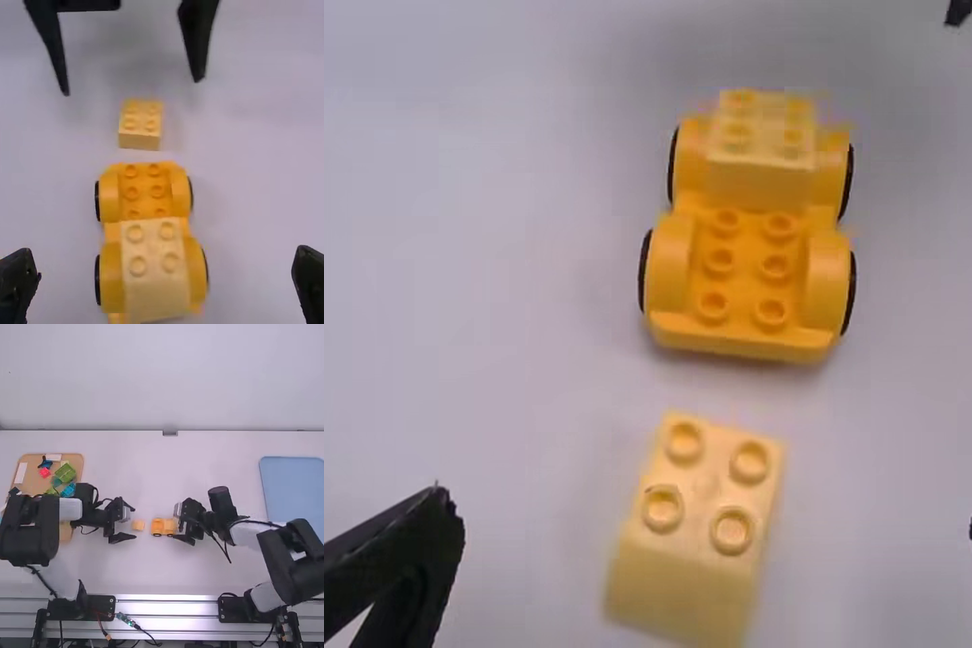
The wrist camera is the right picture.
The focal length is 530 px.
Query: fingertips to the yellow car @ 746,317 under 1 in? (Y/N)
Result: N
